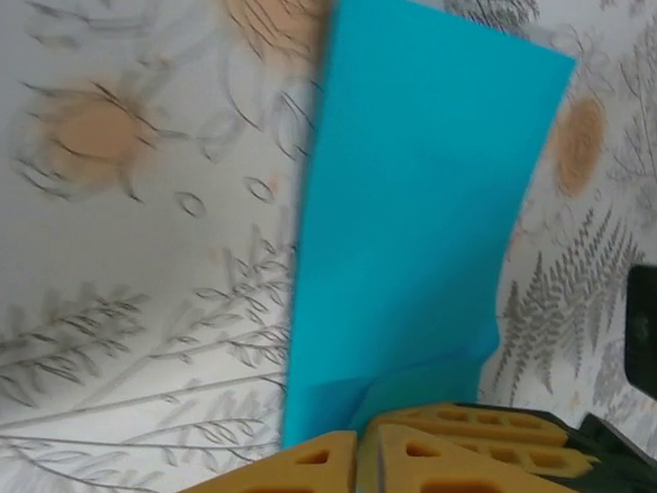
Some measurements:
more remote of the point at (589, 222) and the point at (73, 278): point at (589, 222)
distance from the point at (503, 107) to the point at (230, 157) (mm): 88
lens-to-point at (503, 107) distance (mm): 150
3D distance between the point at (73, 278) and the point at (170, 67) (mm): 41
